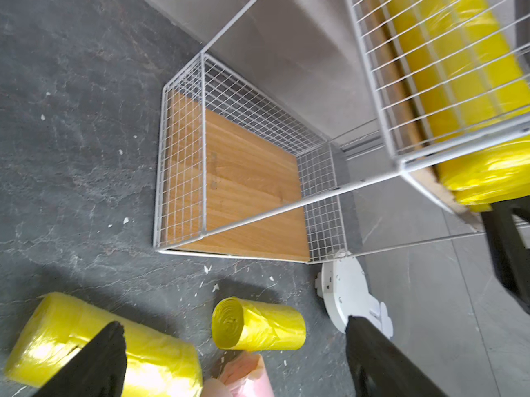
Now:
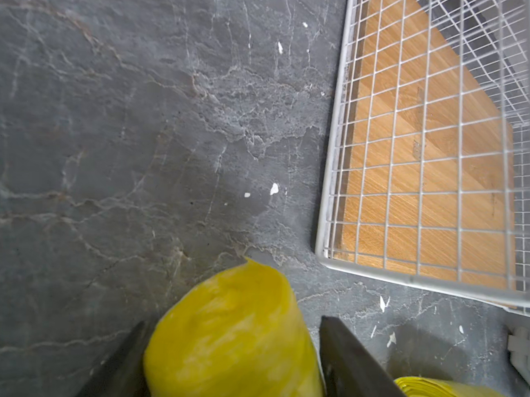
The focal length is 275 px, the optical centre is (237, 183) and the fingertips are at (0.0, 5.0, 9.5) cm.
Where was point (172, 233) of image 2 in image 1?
[71, 249]
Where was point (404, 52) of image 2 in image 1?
[195, 136]
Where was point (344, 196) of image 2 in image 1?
[165, 216]
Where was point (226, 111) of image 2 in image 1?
[93, 189]
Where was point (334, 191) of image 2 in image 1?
[161, 215]
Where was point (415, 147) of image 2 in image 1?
[201, 181]
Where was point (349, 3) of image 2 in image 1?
[161, 118]
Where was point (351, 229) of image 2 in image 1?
[170, 231]
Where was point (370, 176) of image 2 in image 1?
[176, 203]
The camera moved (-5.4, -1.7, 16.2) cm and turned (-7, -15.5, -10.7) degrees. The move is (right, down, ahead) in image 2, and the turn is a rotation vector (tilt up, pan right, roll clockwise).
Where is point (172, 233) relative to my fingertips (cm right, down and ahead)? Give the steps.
In image 1: (71, 249)
Lens distortion: small, but non-square pixels can throw off triangulation
Depth by eye: about 10.4 cm
Right of the camera = (x - centre x) * depth / focal length = (172 - 237) * 10.4 / 275 = -2.5 cm
Down from the camera = (y - centre y) * depth / focal length = (233 - 183) * 10.4 / 275 = 1.9 cm
Offset = (right, down, depth) - fingertips = (-2.5, 1.9, 10.4) - (0.0, 5.0, 9.5) = (-2.5, -3.1, 0.9) cm
Would the fingertips close on that exact spot? no
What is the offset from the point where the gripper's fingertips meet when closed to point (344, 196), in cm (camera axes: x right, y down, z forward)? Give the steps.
In image 1: (165, 216)
Lens distortion: small
Without the rotation = (165, 216) rotated by (7, 15.5, 10.7) degrees = (239, 175)
Disparity in x = 239 - 344 = -105 px
Pixels from centre = 239 - 237 = 2 px
Depth = (focal length * move right - pixels from centre * move ahead) / disparity = (275 * (-5.4) - 2 * 16.2) / (-105) = (-1485 - 32.4) / (-105) = -1517.4 / (-105) = 14.5 cm
Right of the camera = (x - centre x) * depth / focal length = (344 - 237) * 14.5 / 275 = 5.6 cm
Down from the camera = (y - centre y) * depth / focal length = (196 - 183) * 14.5 / 275 = 0.7 cm
Offset = (right, down, depth) - fingertips = (5.6, 0.7, 14.5) - (0.0, 5.0, 9.5) = (5.6, -4.3, 5.0) cm
Would the fingertips close on that exact spot? no
